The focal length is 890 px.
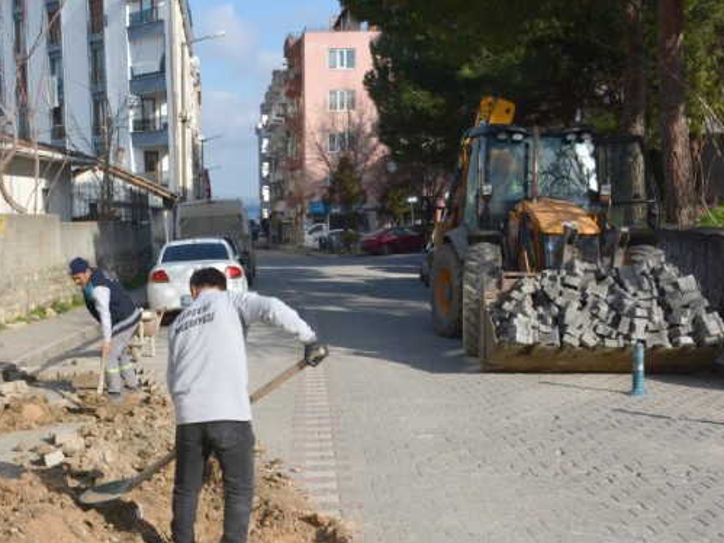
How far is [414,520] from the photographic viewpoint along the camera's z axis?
5549 mm

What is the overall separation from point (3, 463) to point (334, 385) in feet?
13.8

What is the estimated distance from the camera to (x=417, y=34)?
780 inches

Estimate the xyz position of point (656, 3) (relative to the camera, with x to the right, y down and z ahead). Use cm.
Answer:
(627, -573, 1975)

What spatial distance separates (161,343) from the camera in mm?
14410

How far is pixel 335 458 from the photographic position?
279 inches

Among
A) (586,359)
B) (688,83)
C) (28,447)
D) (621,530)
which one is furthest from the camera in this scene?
(688,83)

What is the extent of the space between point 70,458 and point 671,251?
1171 centimetres

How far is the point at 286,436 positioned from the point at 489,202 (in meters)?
6.25

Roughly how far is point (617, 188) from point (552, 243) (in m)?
2.03

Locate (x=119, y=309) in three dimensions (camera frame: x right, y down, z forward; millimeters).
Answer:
(-2527, 402, 9117)

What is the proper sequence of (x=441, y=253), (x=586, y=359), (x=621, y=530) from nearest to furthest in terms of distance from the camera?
(x=621, y=530)
(x=586, y=359)
(x=441, y=253)

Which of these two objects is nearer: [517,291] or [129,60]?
[517,291]

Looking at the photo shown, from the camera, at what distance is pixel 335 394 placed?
31.8ft

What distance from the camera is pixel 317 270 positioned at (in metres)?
33.7

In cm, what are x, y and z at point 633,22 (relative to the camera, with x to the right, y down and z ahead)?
(496, -458, 1691)

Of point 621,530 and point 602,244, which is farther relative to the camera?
point 602,244

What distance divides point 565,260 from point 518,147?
2.17 meters

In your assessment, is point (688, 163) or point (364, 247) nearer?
point (688, 163)

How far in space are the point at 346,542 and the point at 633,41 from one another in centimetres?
1396

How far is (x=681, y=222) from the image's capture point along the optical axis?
1576 cm

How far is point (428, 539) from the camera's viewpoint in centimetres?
521

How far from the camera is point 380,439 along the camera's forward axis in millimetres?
7657
